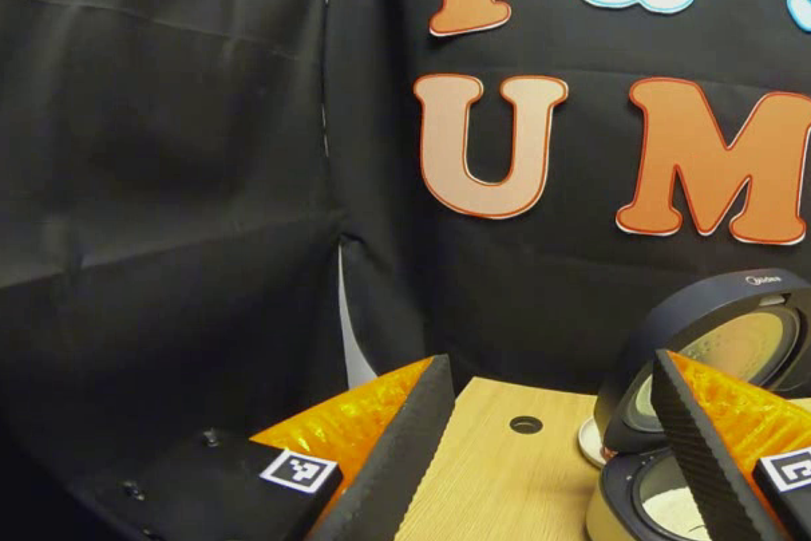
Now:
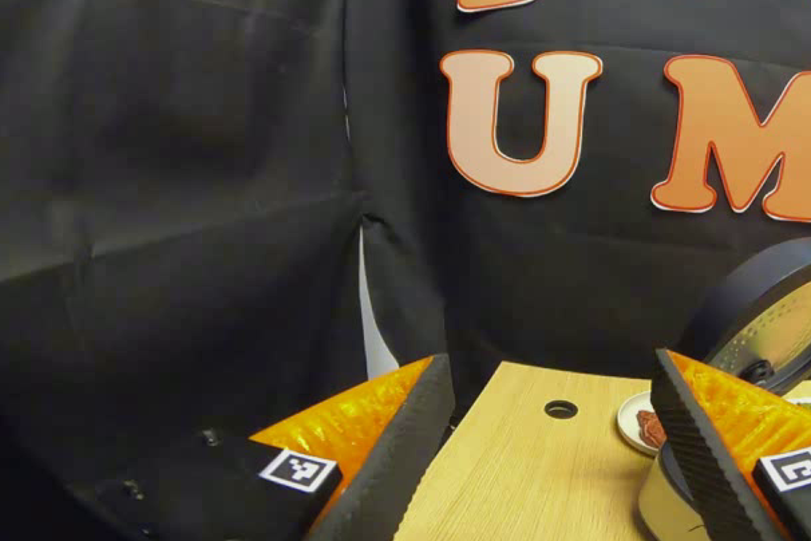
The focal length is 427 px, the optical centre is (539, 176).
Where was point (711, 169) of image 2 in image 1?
[676, 192]
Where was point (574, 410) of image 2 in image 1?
[539, 426]
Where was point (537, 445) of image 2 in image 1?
[499, 458]
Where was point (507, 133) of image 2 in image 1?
[477, 156]
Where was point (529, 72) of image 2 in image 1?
[497, 97]
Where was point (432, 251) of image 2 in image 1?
[409, 268]
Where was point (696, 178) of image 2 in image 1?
[662, 202]
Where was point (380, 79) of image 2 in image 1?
[358, 101]
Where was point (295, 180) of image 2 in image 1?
[273, 199]
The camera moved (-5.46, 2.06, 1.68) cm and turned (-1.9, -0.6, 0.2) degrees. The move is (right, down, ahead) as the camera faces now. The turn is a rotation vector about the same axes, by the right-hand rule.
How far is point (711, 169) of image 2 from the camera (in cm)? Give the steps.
In image 1: (676, 192)
Lens distortion: too large to triangulate
Depth ≈ 73.5 cm
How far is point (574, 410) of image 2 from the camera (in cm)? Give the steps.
In image 1: (539, 426)
Lens distortion: too large to triangulate
Depth ≈ 64.1 cm
